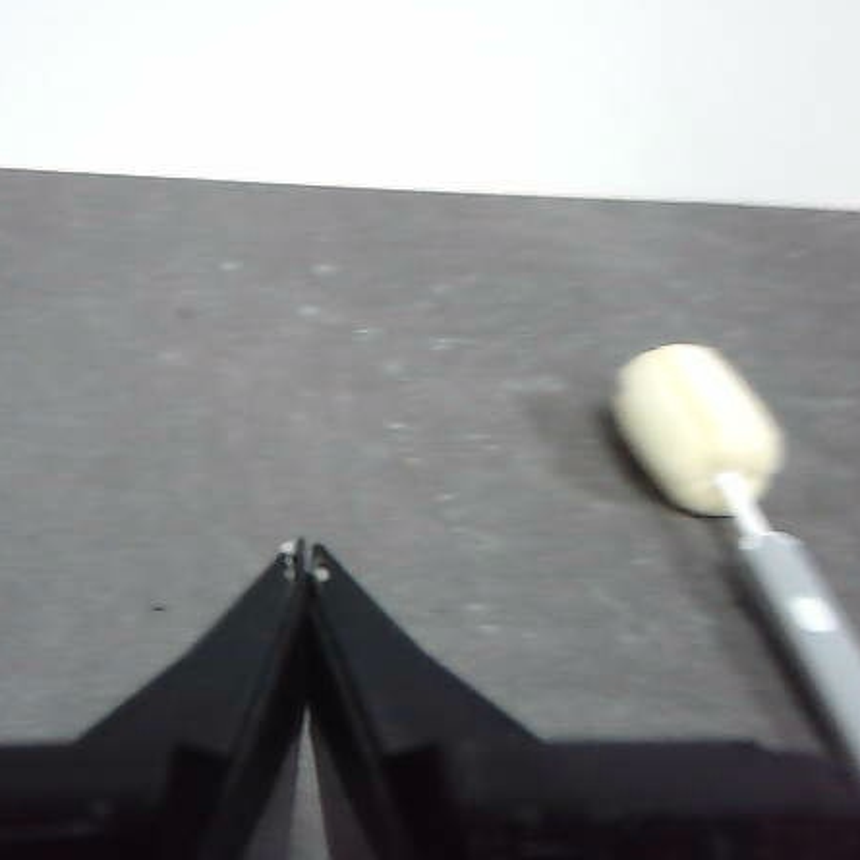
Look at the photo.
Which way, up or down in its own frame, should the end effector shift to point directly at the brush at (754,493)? down
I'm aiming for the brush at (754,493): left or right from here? right
